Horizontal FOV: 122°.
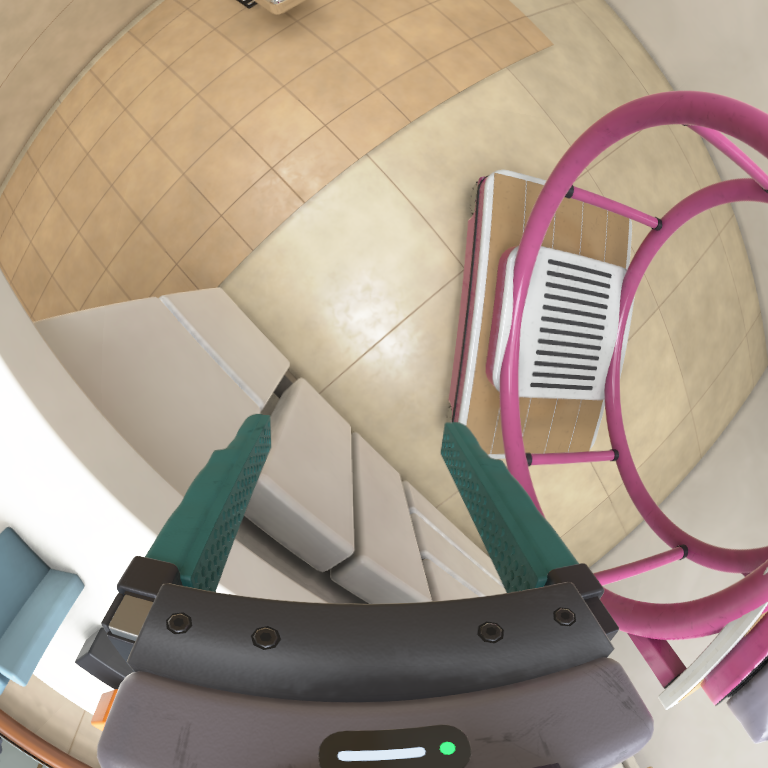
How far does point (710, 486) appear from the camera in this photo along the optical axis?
1246mm

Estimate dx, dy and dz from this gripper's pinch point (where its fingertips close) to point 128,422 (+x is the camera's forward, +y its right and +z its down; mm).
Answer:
(154, -264, 18)

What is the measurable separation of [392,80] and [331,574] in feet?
4.168

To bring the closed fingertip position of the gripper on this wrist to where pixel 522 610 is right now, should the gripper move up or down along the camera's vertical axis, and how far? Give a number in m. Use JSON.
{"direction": "down", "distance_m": 0.017}

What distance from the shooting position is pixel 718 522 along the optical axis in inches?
42.85

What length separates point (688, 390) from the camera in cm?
124.4

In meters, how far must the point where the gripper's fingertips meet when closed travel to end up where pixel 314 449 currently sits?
0.558

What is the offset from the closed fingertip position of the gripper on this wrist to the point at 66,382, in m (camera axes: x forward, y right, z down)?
(0.032, -0.228, -0.025)

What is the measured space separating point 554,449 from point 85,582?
1127mm

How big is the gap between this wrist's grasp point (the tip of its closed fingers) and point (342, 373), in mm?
918

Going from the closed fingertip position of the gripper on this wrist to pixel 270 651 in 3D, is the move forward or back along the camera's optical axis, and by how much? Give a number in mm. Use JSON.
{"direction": "back", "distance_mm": 124}

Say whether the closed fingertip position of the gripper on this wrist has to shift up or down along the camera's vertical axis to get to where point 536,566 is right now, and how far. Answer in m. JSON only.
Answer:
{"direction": "down", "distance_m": 0.022}

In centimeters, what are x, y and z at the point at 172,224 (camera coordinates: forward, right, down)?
(87.9, -63.6, -48.0)

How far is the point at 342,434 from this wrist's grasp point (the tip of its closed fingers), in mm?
752

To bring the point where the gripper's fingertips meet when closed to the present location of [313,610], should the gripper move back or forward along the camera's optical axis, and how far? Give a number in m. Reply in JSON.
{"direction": "back", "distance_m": 0.114}

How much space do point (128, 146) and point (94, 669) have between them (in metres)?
1.314

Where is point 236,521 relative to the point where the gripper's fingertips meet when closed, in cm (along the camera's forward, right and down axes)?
(-6.5, -3.4, 1.9)

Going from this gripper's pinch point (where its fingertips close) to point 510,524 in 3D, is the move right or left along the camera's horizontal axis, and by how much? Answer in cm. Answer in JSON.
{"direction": "right", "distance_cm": 4.9}

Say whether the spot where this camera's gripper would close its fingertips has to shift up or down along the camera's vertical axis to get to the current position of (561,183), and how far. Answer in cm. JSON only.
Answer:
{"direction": "up", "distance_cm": 40.9}

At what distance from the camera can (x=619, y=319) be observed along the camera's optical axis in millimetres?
820
